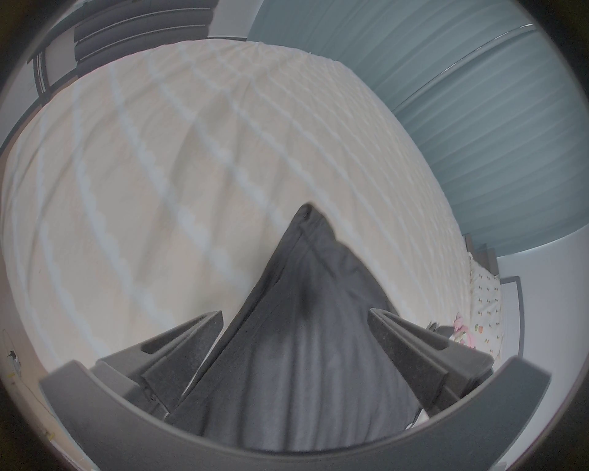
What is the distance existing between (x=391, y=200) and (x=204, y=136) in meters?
0.367

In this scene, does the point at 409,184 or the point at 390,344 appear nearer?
the point at 390,344

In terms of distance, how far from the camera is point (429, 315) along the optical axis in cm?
30.3

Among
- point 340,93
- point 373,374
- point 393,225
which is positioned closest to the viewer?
point 373,374

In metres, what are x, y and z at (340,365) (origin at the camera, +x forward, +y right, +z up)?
(0.157, 0.057, -0.159)

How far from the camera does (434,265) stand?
14.67 inches

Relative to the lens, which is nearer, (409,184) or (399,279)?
(399,279)

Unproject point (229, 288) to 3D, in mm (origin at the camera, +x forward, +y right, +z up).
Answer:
(135, -59, -49)

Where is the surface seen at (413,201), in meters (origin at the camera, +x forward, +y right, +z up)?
(0.393, 0.350, 0.098)

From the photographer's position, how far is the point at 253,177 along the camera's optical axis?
0.174m

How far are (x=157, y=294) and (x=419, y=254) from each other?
0.482 meters

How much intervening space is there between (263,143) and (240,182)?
7.4 centimetres

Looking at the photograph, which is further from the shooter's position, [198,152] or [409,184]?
[409,184]

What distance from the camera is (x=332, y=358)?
15.4cm

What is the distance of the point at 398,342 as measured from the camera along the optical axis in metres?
0.057

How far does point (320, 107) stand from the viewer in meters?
0.297

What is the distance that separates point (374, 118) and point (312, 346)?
2.240 feet

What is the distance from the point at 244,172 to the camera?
0.170 meters

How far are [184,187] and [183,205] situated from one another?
20 mm

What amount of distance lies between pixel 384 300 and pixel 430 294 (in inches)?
9.63

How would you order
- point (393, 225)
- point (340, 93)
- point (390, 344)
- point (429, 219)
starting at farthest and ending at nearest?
point (429, 219) → point (340, 93) → point (393, 225) → point (390, 344)

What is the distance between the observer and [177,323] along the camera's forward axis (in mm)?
106

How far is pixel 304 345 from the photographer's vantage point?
0.144 metres
